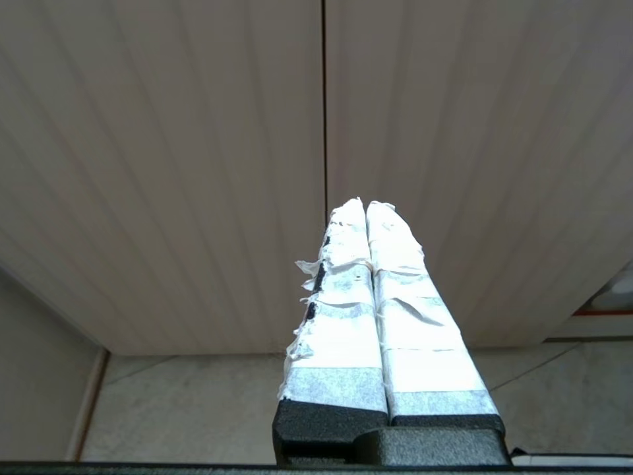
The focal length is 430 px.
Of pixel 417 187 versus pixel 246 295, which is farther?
pixel 246 295

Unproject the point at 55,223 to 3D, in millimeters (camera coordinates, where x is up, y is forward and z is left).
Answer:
(16, 499, 299)

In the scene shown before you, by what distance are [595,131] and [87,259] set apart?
595 millimetres

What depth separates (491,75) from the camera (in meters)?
0.34

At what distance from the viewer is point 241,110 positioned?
0.37 metres

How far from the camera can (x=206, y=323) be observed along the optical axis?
738 millimetres

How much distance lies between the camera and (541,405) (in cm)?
82.6

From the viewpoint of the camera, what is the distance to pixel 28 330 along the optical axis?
68.1cm

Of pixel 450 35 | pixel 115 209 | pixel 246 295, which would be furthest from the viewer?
pixel 246 295

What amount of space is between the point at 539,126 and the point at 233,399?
2.390 feet

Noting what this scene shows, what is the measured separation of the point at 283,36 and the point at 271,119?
0.253 ft

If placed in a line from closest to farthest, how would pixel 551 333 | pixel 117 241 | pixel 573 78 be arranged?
pixel 573 78 → pixel 117 241 → pixel 551 333

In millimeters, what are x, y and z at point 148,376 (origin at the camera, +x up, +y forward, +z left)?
(-283, 880, 343)

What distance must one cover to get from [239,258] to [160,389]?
46.1cm

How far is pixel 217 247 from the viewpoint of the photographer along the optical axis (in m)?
0.54

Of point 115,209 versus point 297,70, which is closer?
point 297,70

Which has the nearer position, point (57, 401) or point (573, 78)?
point (573, 78)

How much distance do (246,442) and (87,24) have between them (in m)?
0.73

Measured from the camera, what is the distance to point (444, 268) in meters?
0.59

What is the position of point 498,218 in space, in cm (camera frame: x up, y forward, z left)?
(2.2, 49.7, -21.3)

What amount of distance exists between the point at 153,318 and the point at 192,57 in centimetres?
50.1

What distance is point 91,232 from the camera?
1.686 feet

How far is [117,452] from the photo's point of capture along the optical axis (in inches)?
31.71
